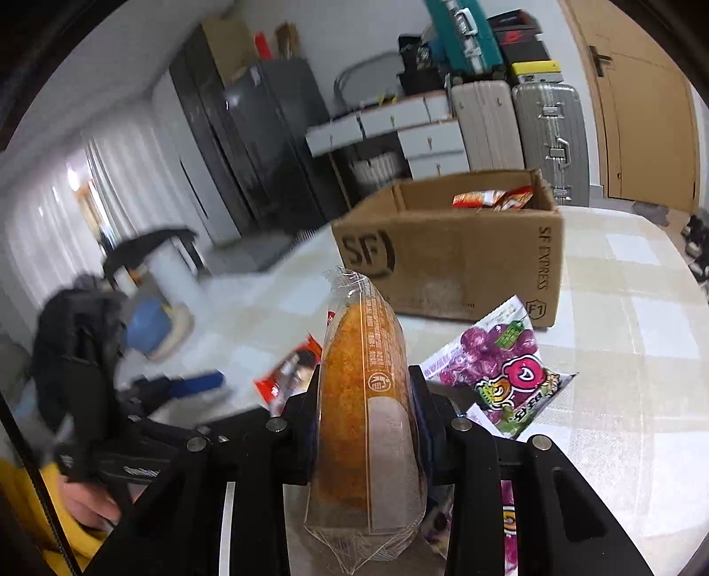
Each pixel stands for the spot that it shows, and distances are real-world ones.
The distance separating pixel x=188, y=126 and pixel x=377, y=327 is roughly 3883 mm.
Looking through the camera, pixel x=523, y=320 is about 168 mm away.
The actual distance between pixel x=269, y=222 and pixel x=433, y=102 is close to 2100 mm.
